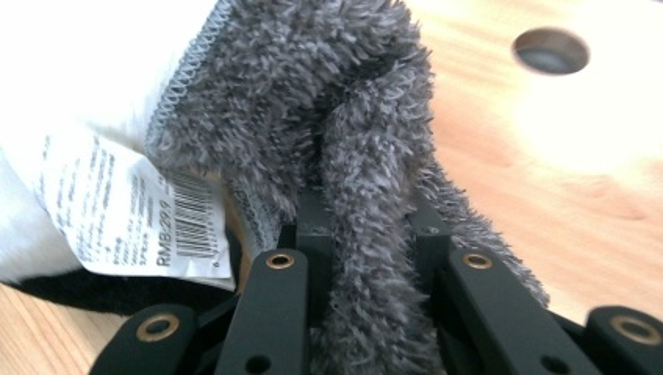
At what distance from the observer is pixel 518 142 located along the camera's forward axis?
0.205 metres

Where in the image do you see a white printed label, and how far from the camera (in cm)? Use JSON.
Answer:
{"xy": [118, 211], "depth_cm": 8.4}

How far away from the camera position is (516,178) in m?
0.194

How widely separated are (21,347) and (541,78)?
0.347m

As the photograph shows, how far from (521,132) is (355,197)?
0.571 ft

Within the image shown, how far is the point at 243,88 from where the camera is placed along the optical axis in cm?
8.7

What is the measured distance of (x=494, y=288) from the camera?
0.063 metres

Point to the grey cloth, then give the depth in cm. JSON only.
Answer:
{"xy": [313, 102], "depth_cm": 8.9}

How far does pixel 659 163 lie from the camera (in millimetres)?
189

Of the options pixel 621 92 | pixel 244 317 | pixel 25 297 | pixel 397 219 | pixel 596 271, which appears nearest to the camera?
pixel 244 317

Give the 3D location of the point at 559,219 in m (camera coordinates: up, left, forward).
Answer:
(-0.017, -0.121, 0.179)

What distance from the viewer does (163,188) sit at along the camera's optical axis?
0.298 feet

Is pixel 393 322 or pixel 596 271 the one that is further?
pixel 596 271

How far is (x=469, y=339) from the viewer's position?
0.207ft

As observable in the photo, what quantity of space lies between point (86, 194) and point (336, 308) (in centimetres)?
6.5

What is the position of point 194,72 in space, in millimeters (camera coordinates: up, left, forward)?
(29, 35, 86)

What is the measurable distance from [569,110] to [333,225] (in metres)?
0.208

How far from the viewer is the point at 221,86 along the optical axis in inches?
3.44

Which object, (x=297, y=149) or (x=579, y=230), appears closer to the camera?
(x=297, y=149)
